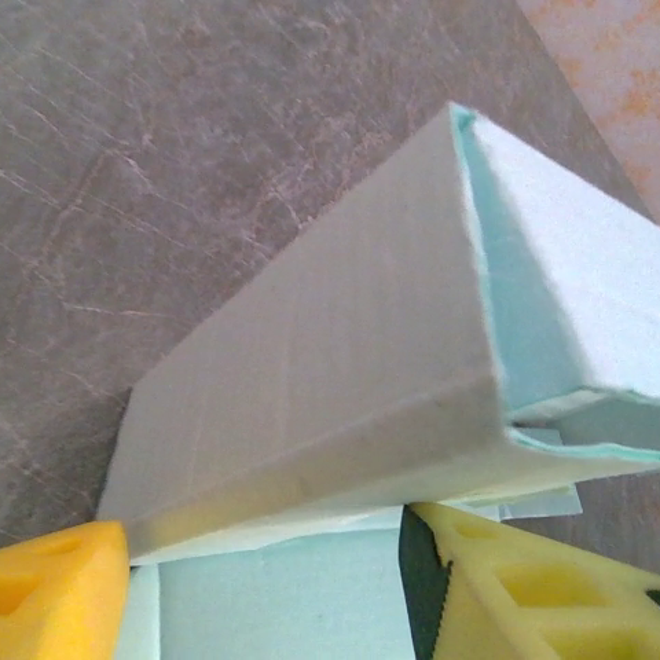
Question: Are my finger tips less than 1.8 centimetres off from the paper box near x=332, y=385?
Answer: No

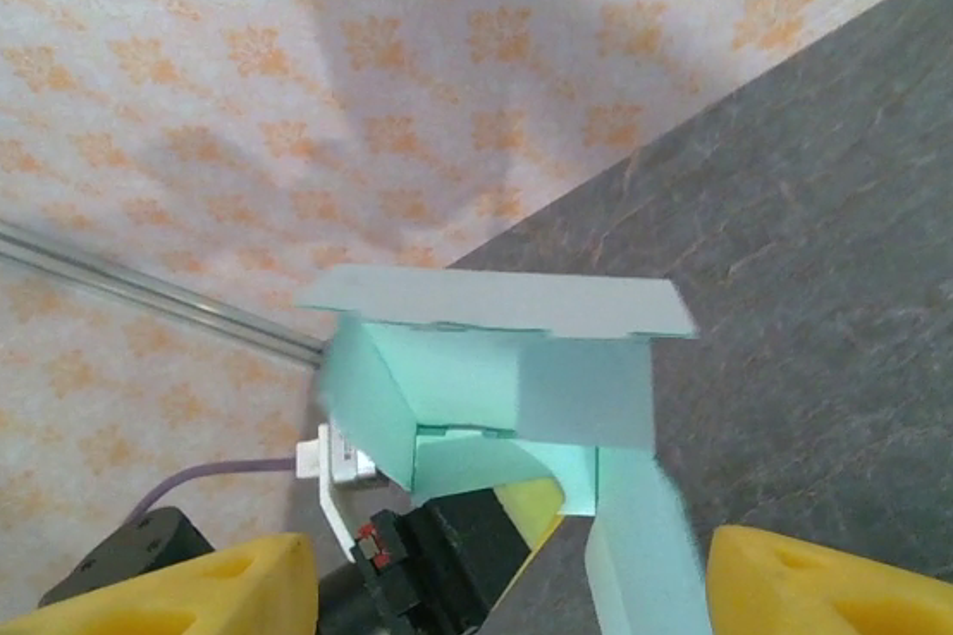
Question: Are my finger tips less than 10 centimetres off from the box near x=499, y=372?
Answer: No

